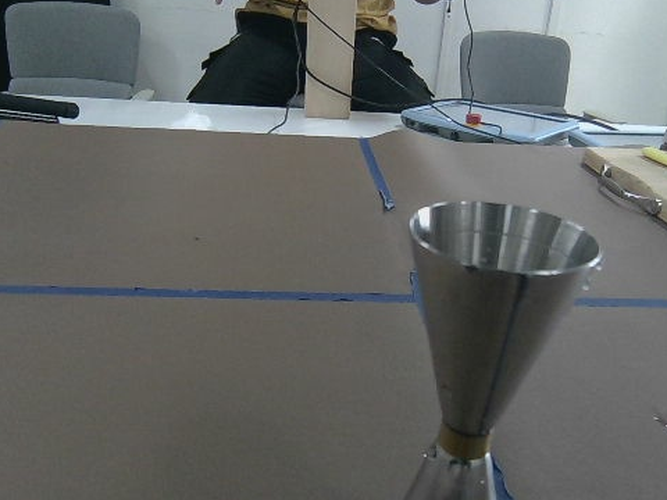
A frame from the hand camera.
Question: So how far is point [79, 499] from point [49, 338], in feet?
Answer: 0.4 feet.

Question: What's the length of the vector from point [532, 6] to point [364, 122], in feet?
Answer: 5.1 feet.

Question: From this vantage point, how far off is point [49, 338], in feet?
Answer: 1.1 feet.

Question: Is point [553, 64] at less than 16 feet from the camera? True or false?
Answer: True.

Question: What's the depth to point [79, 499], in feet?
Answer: 0.8 feet.

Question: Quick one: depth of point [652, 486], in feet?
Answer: 0.8 feet.

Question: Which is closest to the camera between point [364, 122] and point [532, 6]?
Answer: Point [364, 122].

